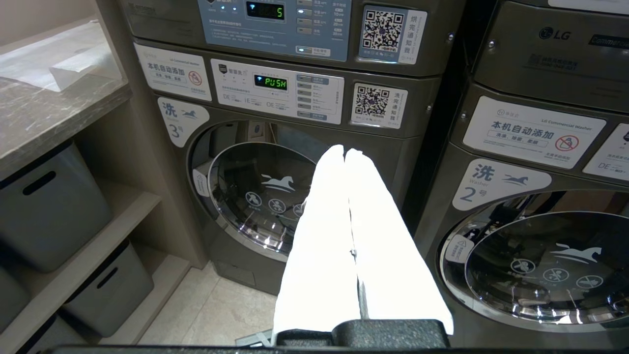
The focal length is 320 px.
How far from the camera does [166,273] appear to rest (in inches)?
51.58

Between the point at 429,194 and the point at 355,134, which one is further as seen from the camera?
the point at 429,194

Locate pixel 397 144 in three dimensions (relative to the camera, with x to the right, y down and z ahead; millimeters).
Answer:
(176, -76, 675)

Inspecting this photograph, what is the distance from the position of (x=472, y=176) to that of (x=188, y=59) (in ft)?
2.08

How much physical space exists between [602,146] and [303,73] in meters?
0.53

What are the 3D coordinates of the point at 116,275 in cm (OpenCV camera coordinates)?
(-64.5, 31.1, 105.7)

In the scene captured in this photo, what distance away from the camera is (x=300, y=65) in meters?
0.60

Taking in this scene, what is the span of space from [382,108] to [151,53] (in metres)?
0.50

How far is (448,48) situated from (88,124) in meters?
0.77

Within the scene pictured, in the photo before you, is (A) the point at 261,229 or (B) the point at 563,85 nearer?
(B) the point at 563,85

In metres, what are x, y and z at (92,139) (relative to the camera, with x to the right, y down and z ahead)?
(-0.676, -0.126, 0.989)

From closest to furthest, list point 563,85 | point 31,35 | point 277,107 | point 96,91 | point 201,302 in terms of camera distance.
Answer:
point 563,85, point 277,107, point 96,91, point 31,35, point 201,302

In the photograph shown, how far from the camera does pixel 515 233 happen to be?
732mm

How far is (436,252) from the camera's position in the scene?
2.779 ft

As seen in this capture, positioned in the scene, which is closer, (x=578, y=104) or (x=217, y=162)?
(x=578, y=104)

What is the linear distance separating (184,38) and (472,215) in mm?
719

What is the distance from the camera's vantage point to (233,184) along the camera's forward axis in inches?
36.75

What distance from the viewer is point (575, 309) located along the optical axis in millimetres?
842

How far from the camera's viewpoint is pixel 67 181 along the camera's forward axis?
0.82 metres

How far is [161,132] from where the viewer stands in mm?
891

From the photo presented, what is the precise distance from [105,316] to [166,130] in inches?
26.39

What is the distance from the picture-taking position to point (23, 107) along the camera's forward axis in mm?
712

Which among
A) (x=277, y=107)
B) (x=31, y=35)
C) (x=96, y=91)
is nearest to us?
(x=277, y=107)
